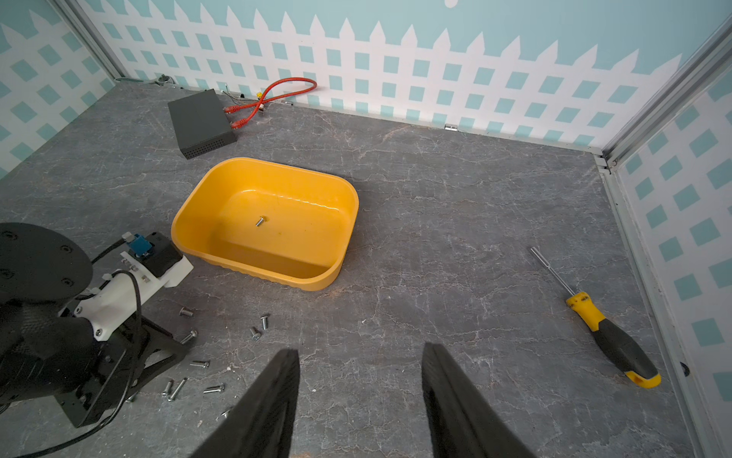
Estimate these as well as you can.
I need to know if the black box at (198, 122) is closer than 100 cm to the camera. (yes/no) Yes
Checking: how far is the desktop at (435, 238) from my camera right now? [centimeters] Maybe 41.6 cm.
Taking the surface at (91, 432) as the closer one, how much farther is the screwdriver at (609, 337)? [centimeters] About 8.2 cm further away.
